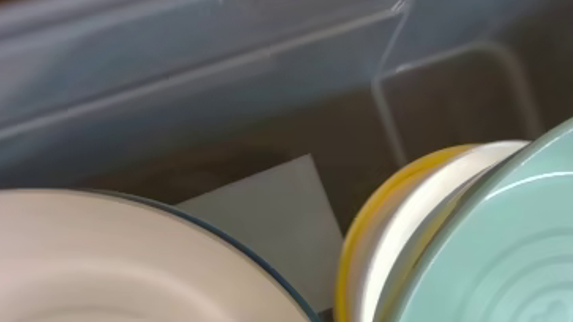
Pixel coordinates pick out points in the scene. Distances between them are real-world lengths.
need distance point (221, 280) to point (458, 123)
around 14.0cm

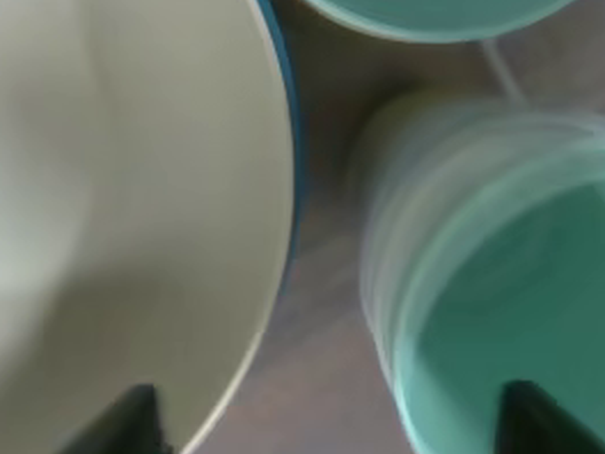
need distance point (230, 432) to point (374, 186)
around 10.3cm

